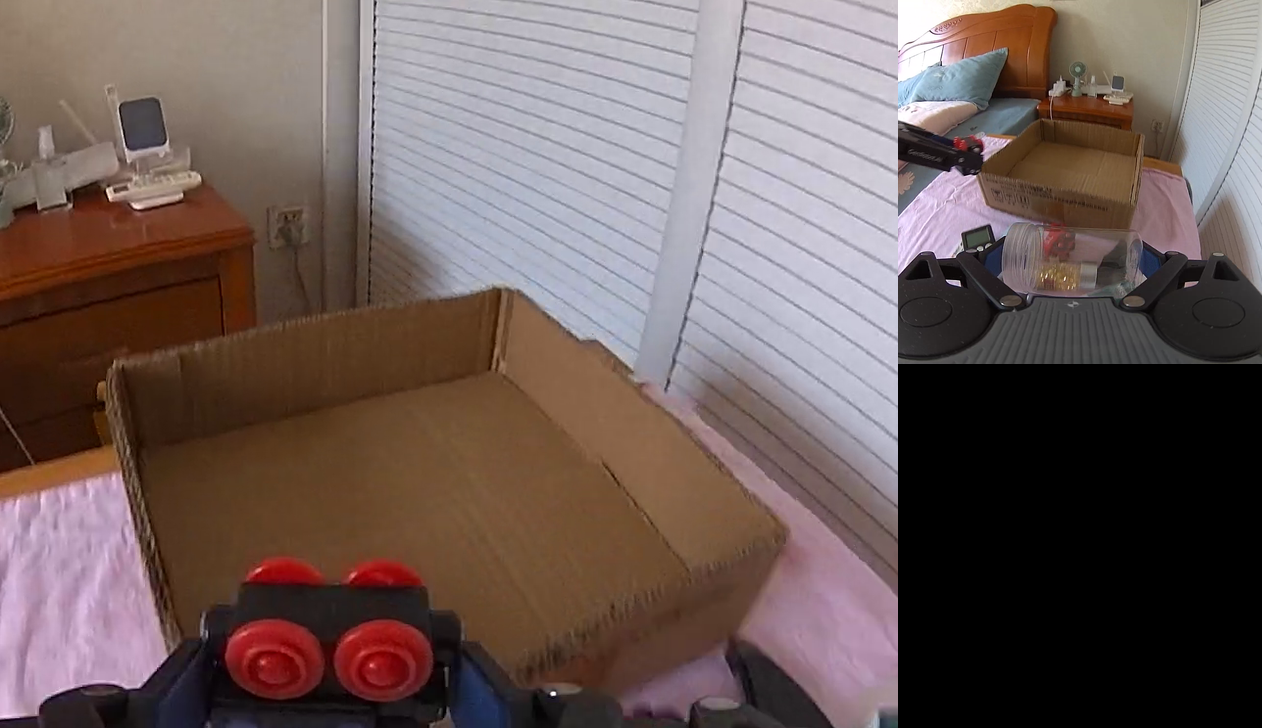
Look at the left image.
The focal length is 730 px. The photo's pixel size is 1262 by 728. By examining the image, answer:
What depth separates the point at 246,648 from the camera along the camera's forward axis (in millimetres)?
118

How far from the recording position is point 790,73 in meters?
0.55

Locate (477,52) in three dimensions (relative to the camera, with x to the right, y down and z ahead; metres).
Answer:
(0.053, -0.438, 0.963)

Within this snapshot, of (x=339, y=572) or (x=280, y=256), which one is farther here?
(x=280, y=256)

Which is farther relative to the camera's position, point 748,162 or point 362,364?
point 748,162

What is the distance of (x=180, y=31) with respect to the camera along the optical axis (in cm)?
107.3

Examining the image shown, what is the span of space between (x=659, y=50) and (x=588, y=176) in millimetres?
193

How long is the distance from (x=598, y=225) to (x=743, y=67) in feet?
0.99

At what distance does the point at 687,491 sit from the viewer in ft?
1.12

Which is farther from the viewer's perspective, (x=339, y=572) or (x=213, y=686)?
(x=339, y=572)

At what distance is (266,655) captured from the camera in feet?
0.39

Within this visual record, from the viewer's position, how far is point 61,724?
7.5 centimetres

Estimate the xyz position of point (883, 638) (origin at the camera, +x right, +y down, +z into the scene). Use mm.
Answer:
(244, 135, 328)

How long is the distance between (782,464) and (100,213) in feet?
2.92

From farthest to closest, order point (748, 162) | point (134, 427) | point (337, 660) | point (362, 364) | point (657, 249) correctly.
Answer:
point (657, 249) → point (748, 162) → point (362, 364) → point (134, 427) → point (337, 660)

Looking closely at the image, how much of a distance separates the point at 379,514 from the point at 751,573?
7.22 inches

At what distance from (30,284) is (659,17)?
0.75 meters

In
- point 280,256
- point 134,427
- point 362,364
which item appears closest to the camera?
point 134,427

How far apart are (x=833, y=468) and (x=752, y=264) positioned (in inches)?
7.69

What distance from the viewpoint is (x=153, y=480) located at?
364 millimetres

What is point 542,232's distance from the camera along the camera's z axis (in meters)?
0.95

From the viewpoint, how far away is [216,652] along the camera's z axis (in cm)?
12.7

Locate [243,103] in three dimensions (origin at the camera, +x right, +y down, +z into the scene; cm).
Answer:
(-34.3, -47.0, 119.8)
